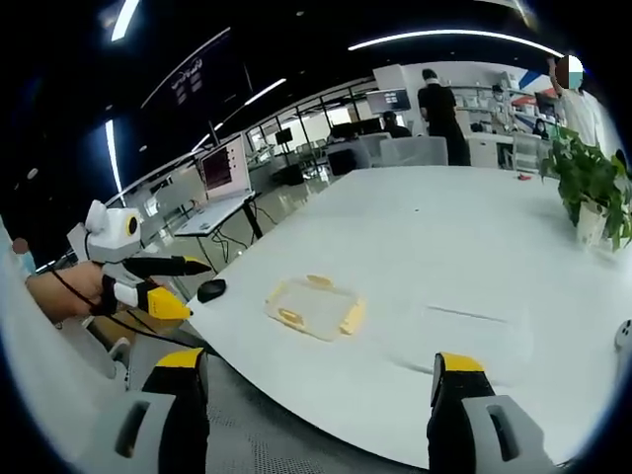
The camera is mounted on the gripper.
- What's the distance to the spot at (410, 249) from the camera position? Use centimeters.
- 42.9 cm
- Guess how far the spot at (419, 281) is from the lens. Use centimeters.
- 34.7 cm
- Estimate how far from the lens the spot at (334, 135) is. Use centimeters.
- 420.4 cm
- how far behind the spot at (235, 153), depth-wise, is the spot at (329, 152)? Use centimeters.
- 332.3 cm
- Report the point-to-point distance between the spot at (334, 135) and the spot at (440, 204). Use centimeters.
- 443.7 cm
